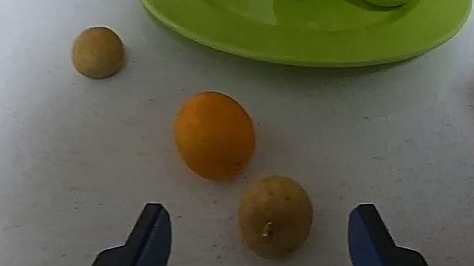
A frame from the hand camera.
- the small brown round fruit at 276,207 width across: 2.5 cm
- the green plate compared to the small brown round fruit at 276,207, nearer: The small brown round fruit
